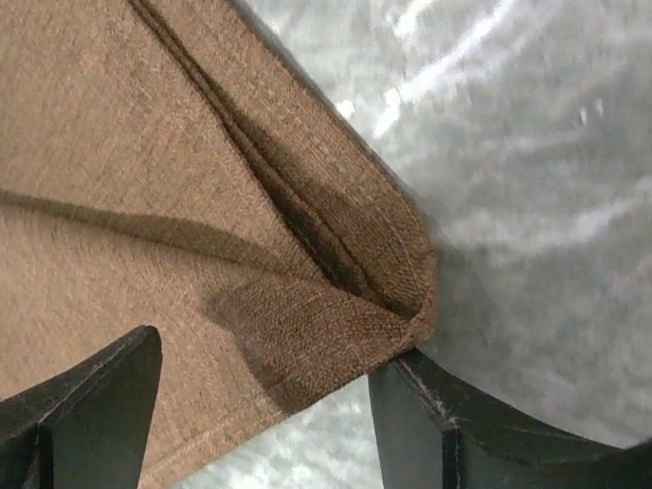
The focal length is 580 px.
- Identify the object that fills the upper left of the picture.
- A brown cloth
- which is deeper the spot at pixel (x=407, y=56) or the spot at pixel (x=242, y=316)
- The spot at pixel (x=242, y=316)
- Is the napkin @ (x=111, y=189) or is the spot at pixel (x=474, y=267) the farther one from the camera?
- The napkin @ (x=111, y=189)
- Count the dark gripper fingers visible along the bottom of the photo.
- Two
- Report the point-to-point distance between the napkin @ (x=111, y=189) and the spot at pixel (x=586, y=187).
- About 5.7 inches
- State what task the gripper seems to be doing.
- Folding or grasping a brown cloth
